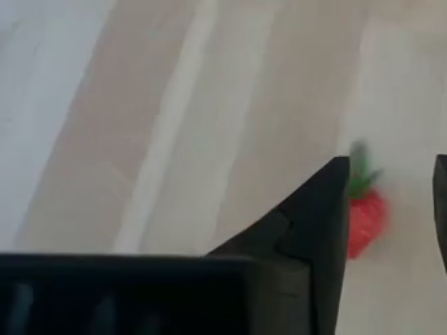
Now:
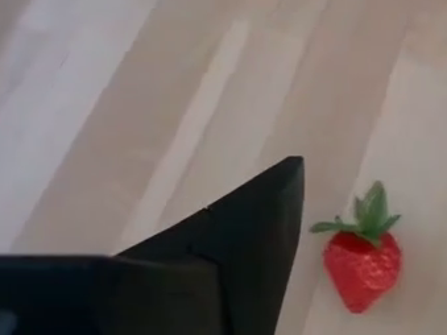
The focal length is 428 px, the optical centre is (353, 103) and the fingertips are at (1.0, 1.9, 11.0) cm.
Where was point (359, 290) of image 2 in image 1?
[354, 239]
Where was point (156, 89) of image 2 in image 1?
[133, 74]
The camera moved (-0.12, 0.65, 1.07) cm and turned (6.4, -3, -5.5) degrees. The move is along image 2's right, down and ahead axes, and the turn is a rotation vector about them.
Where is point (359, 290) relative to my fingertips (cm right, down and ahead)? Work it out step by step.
Match in image 1: (354, 239)
Lens distortion: small
Without the rotation = (354, 239) rotated by (-6.4, 3, 5.5) degrees = (361, 294)
Shift in y = 294 - 290 = 4 px, too small to triangulate
Depth ≈ 17.1 cm
Right of the camera = (x - centre x) · depth / focal length = (359 - 353) · 17.1 / 428 = 0.2 cm
Down from the camera = (y - centre y) · depth / focal length = (290 - 103) · 17.1 / 428 = 7.5 cm
From the fingertips = (right, down, depth) - fingertips = (0.2, 7.5, 17.1) - (1.0, 1.9, 11.0) = (-0.8, 5.6, 6.1) cm
Would closing now pinch that exact spot? no
